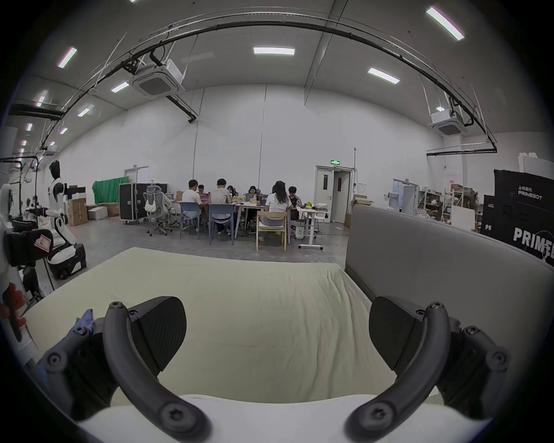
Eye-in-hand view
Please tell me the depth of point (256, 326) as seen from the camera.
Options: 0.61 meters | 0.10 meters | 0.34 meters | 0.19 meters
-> 0.61 meters
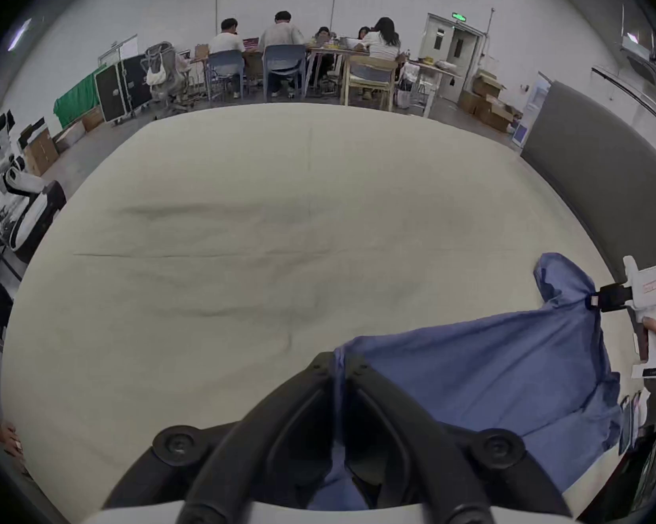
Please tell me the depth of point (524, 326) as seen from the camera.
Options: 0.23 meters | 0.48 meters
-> 0.23 meters
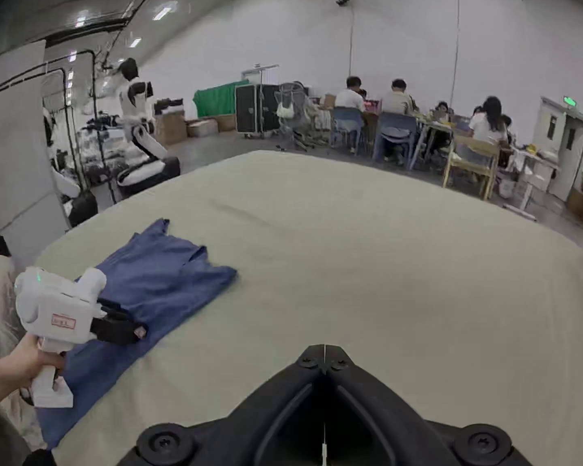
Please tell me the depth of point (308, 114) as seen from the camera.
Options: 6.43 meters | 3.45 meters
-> 3.45 meters
